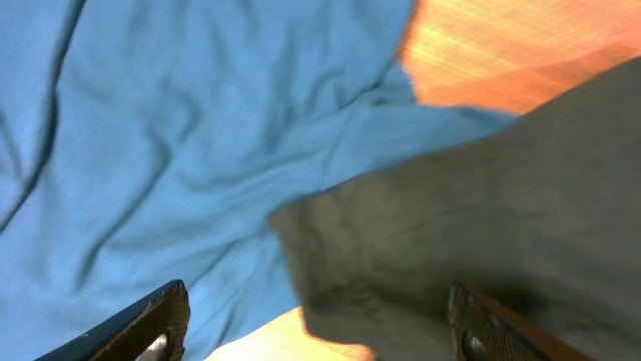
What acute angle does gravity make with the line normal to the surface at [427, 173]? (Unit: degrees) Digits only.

19

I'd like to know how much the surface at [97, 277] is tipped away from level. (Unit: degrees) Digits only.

5

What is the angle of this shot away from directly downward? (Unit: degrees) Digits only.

6

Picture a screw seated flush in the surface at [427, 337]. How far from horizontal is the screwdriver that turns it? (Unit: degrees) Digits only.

85

